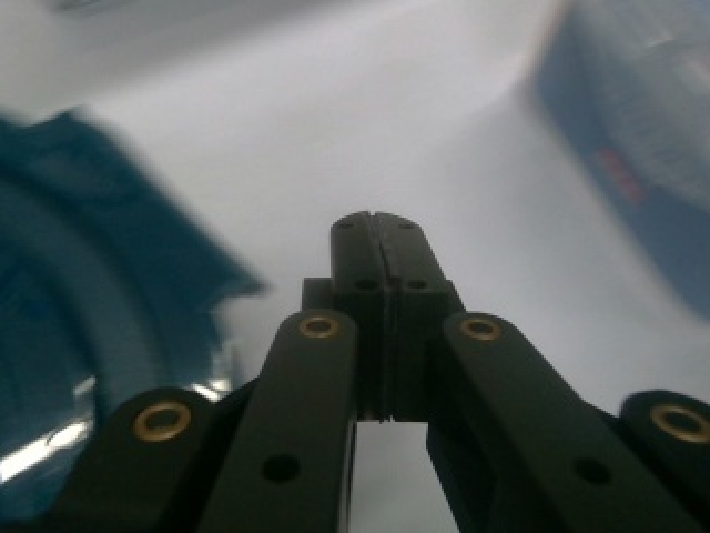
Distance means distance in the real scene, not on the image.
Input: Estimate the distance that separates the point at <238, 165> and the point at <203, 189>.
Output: 1.5cm
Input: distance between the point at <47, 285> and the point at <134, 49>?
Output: 10.4cm
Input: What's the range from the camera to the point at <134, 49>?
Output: 18.0cm
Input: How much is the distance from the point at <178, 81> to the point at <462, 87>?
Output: 10.5cm
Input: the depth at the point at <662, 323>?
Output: 14.8cm
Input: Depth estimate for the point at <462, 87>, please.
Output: 17.9cm
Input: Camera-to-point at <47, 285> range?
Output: 12.5cm
